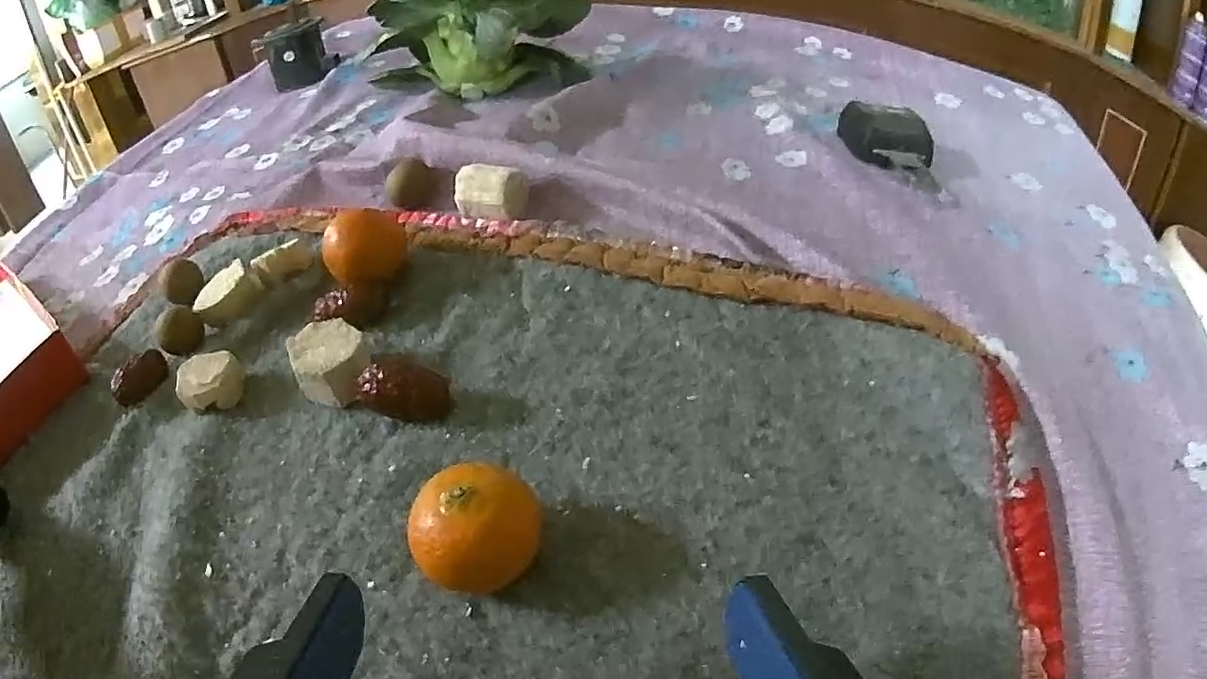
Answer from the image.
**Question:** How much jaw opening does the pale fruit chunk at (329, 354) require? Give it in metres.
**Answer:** 0.027 metres

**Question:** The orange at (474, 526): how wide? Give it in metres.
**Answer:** 0.033 metres

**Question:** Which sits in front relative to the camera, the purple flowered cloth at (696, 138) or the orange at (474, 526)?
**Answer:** The orange

